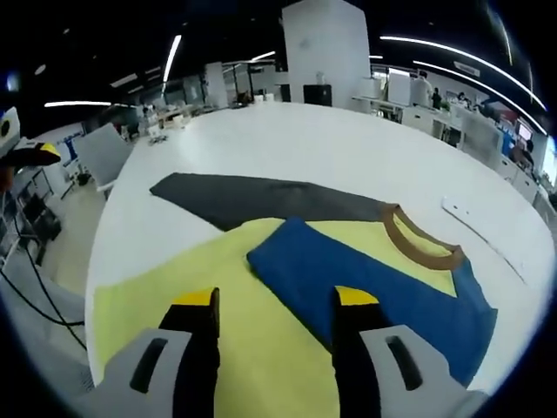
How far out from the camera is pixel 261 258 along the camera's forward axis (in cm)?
18.5

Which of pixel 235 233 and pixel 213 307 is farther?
pixel 235 233

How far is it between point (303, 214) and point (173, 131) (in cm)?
110.3

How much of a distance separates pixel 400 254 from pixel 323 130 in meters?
0.499

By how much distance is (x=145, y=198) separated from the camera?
33.1 centimetres

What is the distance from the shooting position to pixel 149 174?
43.7 cm

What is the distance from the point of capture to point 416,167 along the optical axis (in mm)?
334

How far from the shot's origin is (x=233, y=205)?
277mm

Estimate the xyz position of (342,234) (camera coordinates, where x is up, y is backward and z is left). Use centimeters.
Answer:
(-3.0, -20.7, -7.9)

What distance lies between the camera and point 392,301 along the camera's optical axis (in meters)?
0.132

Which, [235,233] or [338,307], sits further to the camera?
[235,233]

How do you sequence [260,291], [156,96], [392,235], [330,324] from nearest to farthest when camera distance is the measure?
[330,324] → [260,291] → [392,235] → [156,96]

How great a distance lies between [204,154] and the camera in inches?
18.76

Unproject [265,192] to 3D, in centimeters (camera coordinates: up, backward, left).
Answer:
(2.6, -29.4, 1.8)

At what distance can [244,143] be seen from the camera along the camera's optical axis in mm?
507

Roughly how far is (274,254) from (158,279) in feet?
0.463

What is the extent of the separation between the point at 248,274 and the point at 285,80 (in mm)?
3562

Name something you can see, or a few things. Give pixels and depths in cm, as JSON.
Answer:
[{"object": "dark template", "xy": [261, 198], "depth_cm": 28.3}]
